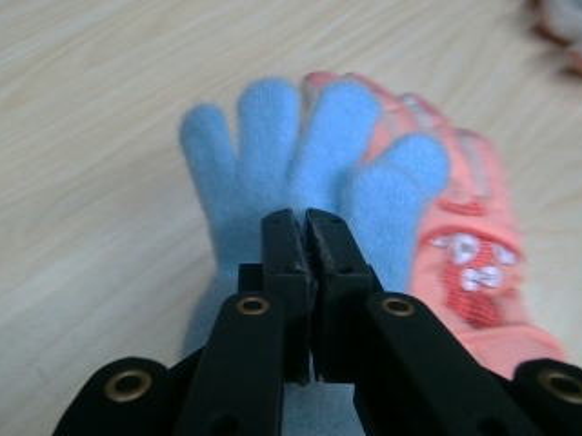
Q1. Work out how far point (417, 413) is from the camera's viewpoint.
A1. about 0.053 meters

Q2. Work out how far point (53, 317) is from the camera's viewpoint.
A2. about 0.172 meters

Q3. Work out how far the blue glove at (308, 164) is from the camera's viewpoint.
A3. about 0.148 meters

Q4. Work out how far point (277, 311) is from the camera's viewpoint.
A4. about 0.071 meters

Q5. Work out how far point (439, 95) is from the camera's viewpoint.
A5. about 0.256 meters

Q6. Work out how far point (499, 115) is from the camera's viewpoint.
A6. about 0.260 meters

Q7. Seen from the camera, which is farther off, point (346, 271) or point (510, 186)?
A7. point (510, 186)

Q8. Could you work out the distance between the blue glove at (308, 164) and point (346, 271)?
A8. about 0.073 meters

